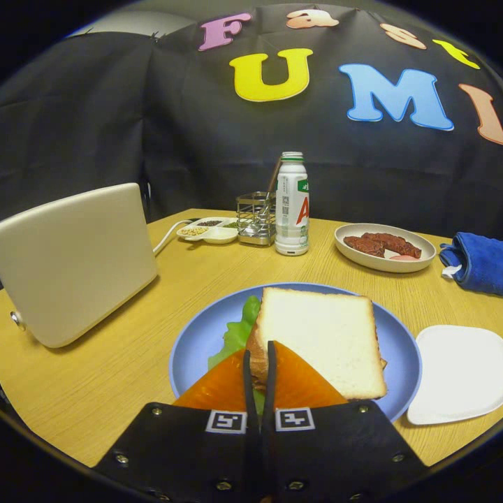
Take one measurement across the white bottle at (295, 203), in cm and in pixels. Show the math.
True size ≈ 5.6 cm
Edges: (275, 203), (309, 203)
Size in pixels = 309 − 275 = 34 px
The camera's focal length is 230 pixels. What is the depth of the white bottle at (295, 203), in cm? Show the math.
Depth = focal length × true size / size in pixels = 230 × 5.6 / 34 = 37.9 cm
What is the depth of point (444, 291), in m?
0.257
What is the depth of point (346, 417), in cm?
5.8
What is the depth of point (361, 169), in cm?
59.4
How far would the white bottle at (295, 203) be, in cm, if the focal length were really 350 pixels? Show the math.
Depth = focal length × true size / size in pixels = 350 × 5.6 / 34 = 57.6 cm
